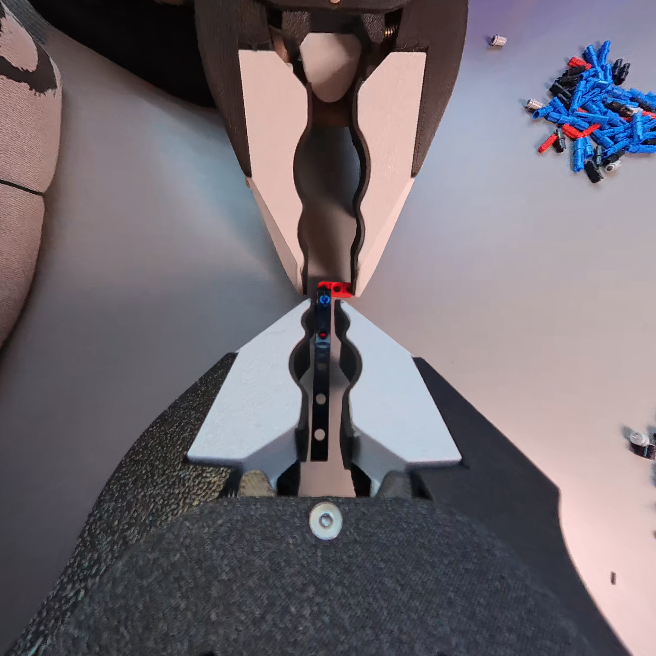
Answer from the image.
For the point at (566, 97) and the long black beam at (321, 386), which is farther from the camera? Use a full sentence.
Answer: Between the long black beam at (321, 386) and the point at (566, 97), the one that lies farther from the camera is the point at (566, 97).
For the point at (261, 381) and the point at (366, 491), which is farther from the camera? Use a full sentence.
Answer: Between the point at (366, 491) and the point at (261, 381), the one that lies farther from the camera is the point at (366, 491).
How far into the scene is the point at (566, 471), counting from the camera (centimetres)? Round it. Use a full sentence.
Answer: The camera's distance to the point at (566, 471) comes out to 16 cm.
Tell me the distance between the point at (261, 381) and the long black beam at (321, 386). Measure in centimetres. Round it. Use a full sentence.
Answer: As the crow flies, the point at (261, 381) to the long black beam at (321, 386) is 5 cm.
